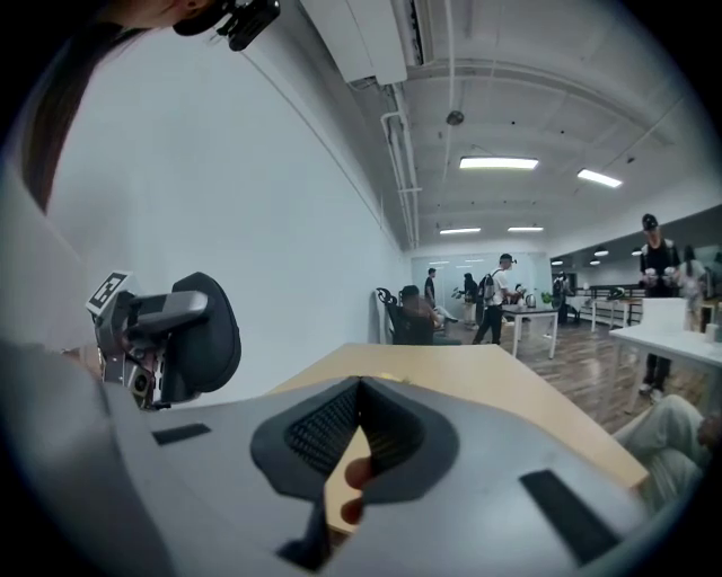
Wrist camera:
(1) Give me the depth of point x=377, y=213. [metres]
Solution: about 2.25 m
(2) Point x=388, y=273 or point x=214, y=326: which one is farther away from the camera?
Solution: point x=388, y=273
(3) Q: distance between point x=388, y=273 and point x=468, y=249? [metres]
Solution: about 3.09 m
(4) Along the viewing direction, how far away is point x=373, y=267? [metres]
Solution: about 1.99 m
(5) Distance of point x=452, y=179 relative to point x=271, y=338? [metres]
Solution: about 4.13 m
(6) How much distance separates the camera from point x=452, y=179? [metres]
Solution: about 2.96 m
